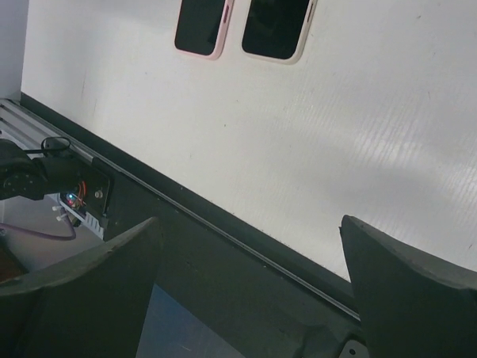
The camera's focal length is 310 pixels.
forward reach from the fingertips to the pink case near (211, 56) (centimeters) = 28.1
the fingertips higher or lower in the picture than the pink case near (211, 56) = lower
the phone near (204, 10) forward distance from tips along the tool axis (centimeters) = 32.4
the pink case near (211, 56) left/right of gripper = left
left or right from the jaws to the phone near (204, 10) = left
